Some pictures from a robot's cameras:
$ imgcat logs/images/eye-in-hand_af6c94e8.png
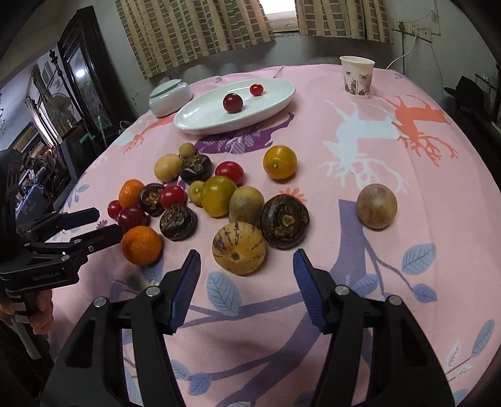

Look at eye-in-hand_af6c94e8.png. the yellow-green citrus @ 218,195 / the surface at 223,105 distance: 24.9 centimeters
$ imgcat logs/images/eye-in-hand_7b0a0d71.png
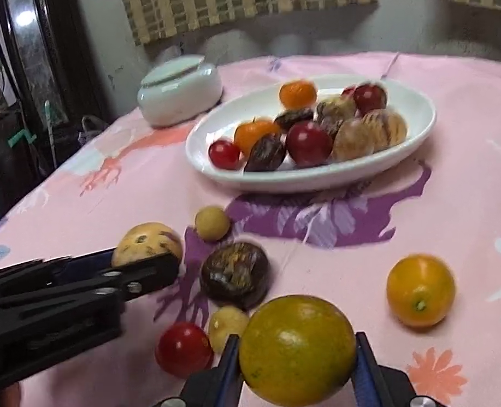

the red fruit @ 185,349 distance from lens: 16.4 centimeters
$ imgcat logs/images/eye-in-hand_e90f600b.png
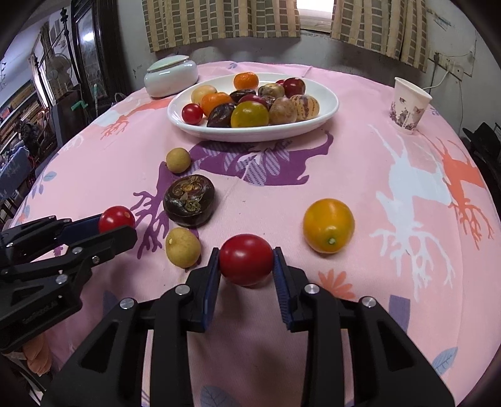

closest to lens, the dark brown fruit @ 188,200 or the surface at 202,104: the dark brown fruit @ 188,200
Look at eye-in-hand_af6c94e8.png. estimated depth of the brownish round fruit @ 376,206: 13.4 centimeters
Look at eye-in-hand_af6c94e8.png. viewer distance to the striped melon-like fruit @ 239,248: 13.7 centimeters
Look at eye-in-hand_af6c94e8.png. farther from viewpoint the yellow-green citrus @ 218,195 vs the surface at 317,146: the surface at 317,146
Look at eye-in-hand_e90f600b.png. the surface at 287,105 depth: 19.5 centimeters
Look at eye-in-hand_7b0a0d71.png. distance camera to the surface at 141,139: 50.5 centimeters
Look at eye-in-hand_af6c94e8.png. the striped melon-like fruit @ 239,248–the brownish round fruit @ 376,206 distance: 11.6 centimeters
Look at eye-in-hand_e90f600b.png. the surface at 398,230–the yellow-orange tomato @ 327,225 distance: 8.6 centimeters
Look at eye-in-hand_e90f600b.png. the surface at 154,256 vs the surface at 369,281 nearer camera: the surface at 369,281
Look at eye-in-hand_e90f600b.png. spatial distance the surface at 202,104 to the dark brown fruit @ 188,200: 16.9 centimeters
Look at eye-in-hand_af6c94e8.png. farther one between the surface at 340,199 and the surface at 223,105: the surface at 223,105
